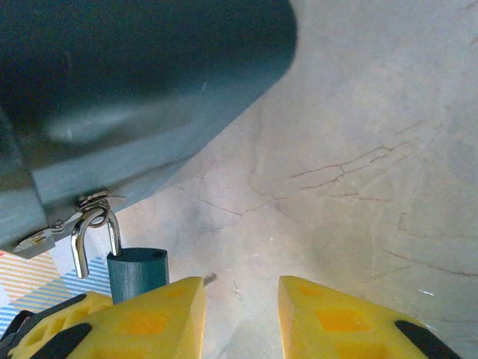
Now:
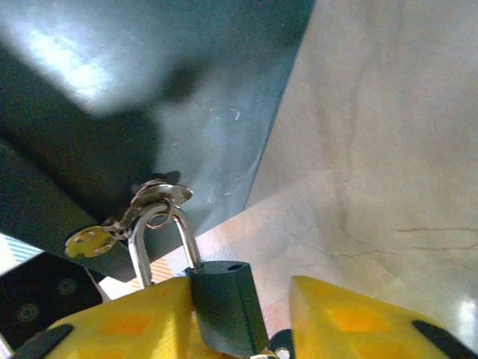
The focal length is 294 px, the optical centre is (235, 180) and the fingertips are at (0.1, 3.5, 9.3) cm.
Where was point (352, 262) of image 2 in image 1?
[254, 215]
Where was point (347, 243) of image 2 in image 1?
[252, 197]
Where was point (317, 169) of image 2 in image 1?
[232, 133]
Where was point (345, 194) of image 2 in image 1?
[253, 153]
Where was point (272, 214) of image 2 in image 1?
[186, 184]
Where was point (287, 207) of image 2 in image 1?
[201, 174]
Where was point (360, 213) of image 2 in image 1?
[264, 167]
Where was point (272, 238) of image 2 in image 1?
[184, 209]
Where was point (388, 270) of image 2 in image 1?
[283, 214]
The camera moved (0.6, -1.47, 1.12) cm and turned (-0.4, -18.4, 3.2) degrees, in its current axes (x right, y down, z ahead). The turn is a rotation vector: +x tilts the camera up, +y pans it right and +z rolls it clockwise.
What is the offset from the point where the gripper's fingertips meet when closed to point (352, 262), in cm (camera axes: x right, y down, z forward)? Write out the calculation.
Same point in image 1: (254, 215)
Lens distortion: small
With the camera's turn undone = (254, 215) rotated by (0.4, 18.4, -3.2) degrees = (356, 212)
Shift in y = 212 - 262 = -50 px
Pixels from centre = 212 - 180 = 32 px
Depth = (focal length × move down - pixels from centre × move ahead) / shift = (294 × (-1.47) - 32 × 1.12) / (-50) = (-432.18 - 35.84) / (-50) = -468.02 / (-50) = 9.4 cm
Right of the camera = (x - centre x) × depth / focal length = (352 - 235) × 9.4 / 294 = 3.7 cm
Down from the camera = (y - centre y) × depth / focal length = (262 - 180) × 9.4 / 294 = 2.6 cm
Offset = (right, down, depth) - fingertips = (3.7, 2.6, 9.4) - (0.1, 3.5, 9.3) = (3.6, -0.9, 0.1) cm
Would the fingertips close on that exact spot? maybe
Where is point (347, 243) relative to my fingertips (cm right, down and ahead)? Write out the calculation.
Same point in image 1: (252, 197)
Lens distortion: small
With the camera's turn undone = (252, 197) rotated by (0.4, 18.4, -3.2) degrees = (353, 192)
Shift in y = 192 - 243 = -51 px
Pixels from centre = 192 - 180 = 12 px
Depth = (focal length × move down - pixels from centre × move ahead) / shift = (294 × (-1.47) - 12 × 1.12) / (-51) = (-432.18 - 13.44) / (-51) = -445.62 / (-51) = 8.7 cm
Right of the camera = (x - centre x) × depth / focal length = (347 - 235) × 8.7 / 294 = 3.3 cm
Down from the camera = (y - centre y) × depth / focal length = (243 - 180) × 8.7 / 294 = 1.9 cm
Offset = (right, down, depth) - fingertips = (3.3, 1.9, 8.7) - (0.1, 3.5, 9.3) = (3.2, -1.6, -0.6) cm
Would the fingertips close on that exact spot? maybe
